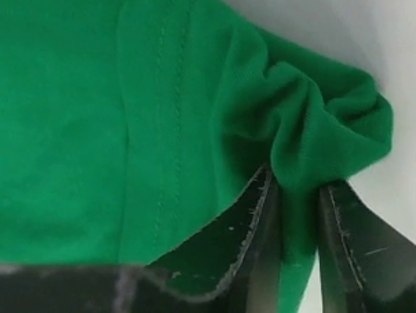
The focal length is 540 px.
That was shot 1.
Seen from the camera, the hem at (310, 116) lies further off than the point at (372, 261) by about 60 millimeters.
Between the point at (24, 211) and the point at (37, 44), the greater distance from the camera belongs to the point at (24, 211).
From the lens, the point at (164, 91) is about 163 millimeters away.
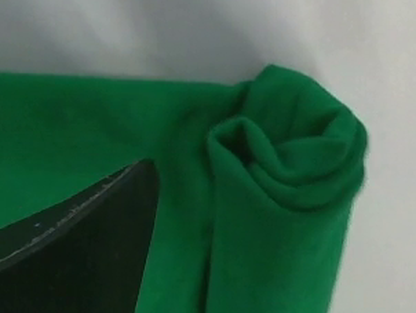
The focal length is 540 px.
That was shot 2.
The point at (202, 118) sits 180 millimeters from the camera.
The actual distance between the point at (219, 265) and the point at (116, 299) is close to 65 millimeters.
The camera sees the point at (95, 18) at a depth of 163 millimeters.
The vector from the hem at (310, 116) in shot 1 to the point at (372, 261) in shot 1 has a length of 65 millimeters.
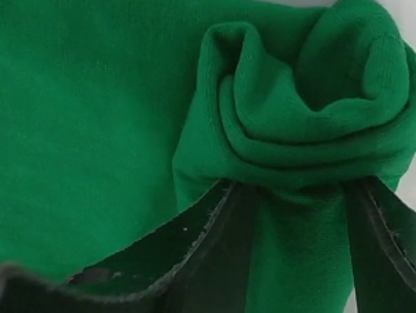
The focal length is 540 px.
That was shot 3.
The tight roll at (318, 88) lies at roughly 136 millimeters from the camera.
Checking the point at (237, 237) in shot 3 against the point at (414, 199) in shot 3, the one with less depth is the point at (237, 237) in shot 3.
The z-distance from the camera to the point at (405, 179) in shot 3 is 159 millimeters.
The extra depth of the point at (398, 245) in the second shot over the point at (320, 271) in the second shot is 56 millimeters.
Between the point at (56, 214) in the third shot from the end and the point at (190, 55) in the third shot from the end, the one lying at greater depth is the point at (56, 214) in the third shot from the end.
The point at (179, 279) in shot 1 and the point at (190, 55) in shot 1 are 90 millimeters apart.
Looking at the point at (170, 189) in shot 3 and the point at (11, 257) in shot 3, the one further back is the point at (11, 257) in shot 3.
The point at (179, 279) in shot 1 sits 75 millimeters from the camera.
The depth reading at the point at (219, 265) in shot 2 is 185 millimeters.
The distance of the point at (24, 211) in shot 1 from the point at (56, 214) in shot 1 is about 14 millimeters.
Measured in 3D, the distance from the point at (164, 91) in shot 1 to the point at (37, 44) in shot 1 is 39 millimeters.
